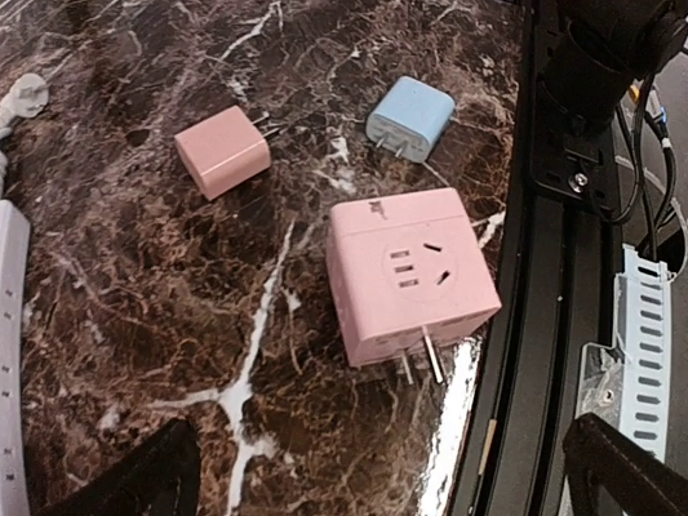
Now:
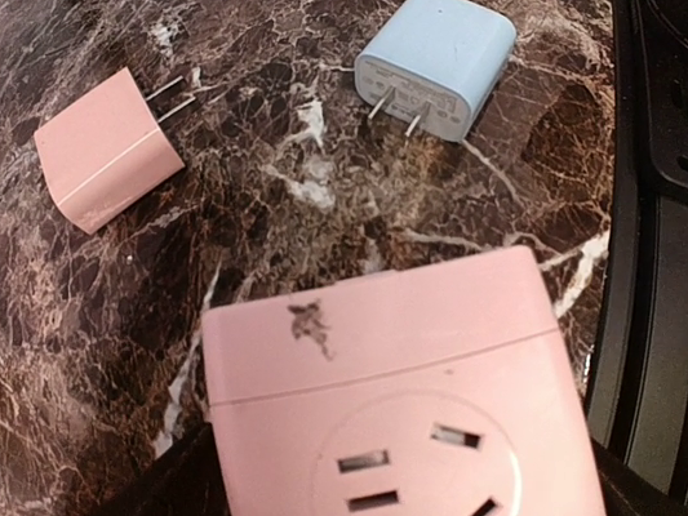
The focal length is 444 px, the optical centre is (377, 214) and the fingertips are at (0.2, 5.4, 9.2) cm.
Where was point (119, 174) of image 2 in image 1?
[240, 164]
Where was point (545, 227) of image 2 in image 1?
[468, 208]
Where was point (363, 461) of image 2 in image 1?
[399, 254]
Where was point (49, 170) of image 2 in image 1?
[195, 157]
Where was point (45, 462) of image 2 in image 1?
[169, 340]
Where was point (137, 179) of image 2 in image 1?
[248, 168]
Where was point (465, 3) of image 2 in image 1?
[427, 87]
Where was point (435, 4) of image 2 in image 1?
[412, 87]
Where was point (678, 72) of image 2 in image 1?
[553, 126]
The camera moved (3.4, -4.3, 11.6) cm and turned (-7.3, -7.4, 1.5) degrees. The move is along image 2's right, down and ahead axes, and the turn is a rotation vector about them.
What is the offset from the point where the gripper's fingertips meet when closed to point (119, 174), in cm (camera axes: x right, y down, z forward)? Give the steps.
In image 1: (240, 164)
Lens distortion: too large to triangulate
Depth by eye ≈ 12.1 cm
Right of the camera ≈ -8.0 cm
Down from the camera ≈ -1.2 cm
From the fingertips = (right, down, depth) − fingertips = (-8.0, -1.2, 12.1) − (0.2, 5.4, 9.2) = (-8.2, -6.6, 2.9) cm
Between the fingers? no
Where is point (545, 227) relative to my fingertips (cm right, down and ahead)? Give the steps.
In image 1: (468, 208)
Lens distortion: small
Corrected for the turn = (468, 208) rotated by (7.3, 7.4, -1.5) degrees = (530, 146)
Disparity in y = 146 − 227 = -81 px
Pixels from centre = 146 − 214 = -68 px
Depth = (focal length × move down − pixels from centre × move ahead) / disparity = (444 × (-4.3) − (-68) × 11.6) / (-81) = (-1909.2 − (-788.8)) / (-81) = -1120.4 / (-81) = 13.8 cm
Right of the camera ≈ 5.5 cm
Down from the camera ≈ 0.4 cm
From the fingertips = (right, down, depth) − fingertips = (5.5, 0.4, 13.8) − (0.2, 5.4, 9.2) = (5.3, -5.0, 4.6) cm
Between the fingers? no
